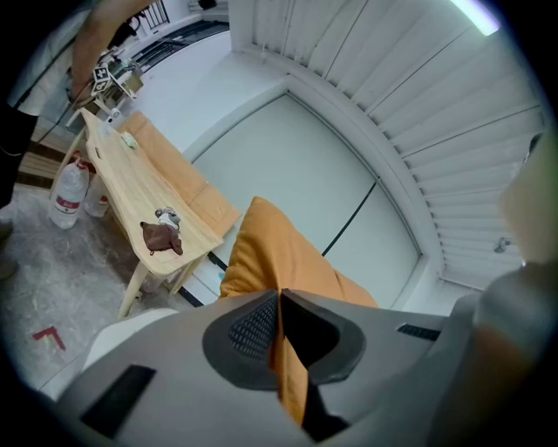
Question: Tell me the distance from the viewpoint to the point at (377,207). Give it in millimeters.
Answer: 1522 mm.

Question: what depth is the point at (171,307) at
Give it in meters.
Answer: 0.897 m.

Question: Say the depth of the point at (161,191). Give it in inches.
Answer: 26.3 in.

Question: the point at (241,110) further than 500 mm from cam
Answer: Yep.

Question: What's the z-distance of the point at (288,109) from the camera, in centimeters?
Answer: 136.6 cm.

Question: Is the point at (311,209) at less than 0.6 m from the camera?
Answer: Nope.

